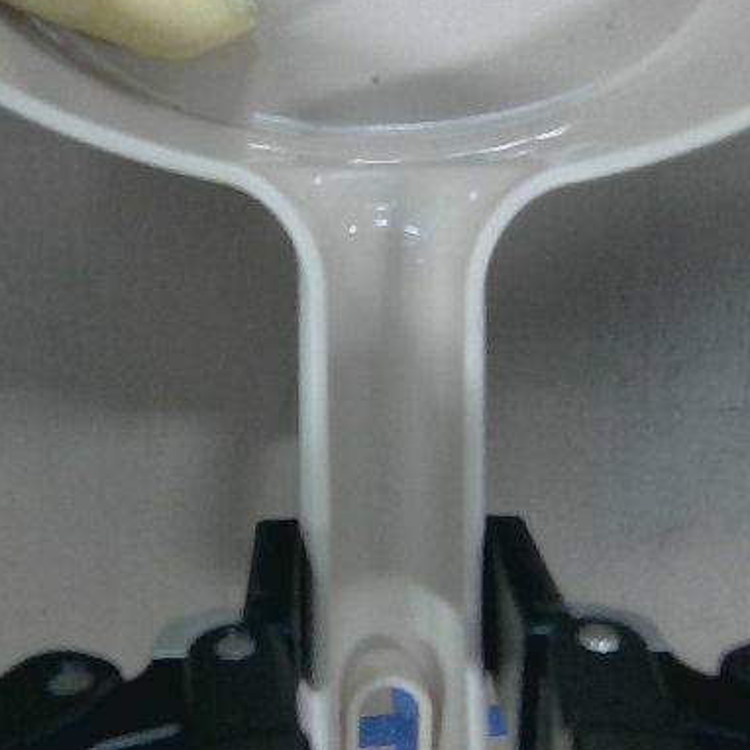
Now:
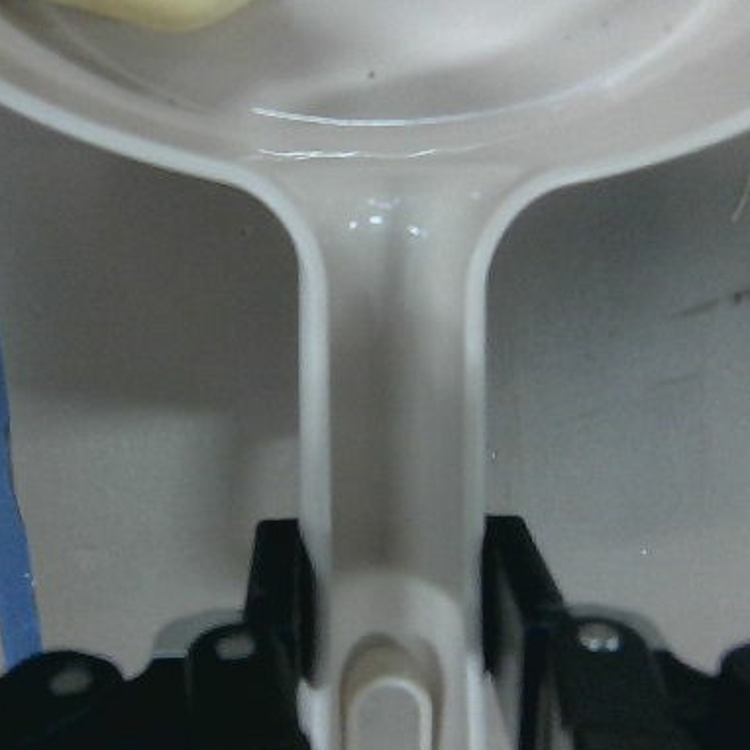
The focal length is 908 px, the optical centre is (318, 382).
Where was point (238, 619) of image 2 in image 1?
on the gripper
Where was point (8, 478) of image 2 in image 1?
hidden
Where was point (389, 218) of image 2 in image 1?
moved
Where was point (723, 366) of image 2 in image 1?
out of view
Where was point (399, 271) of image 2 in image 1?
moved
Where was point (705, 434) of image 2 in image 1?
out of view
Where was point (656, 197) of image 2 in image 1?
out of view
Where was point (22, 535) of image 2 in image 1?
hidden
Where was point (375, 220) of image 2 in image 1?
moved
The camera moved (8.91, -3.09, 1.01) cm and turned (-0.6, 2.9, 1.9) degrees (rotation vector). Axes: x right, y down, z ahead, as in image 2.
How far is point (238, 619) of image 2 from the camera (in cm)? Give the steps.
In image 1: it moves with the camera, so can't triangulate
Depth by eye ≈ 11.5 cm
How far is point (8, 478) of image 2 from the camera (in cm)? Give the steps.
In image 1: hidden, so can't triangulate
Depth by eye ≈ 21.8 cm
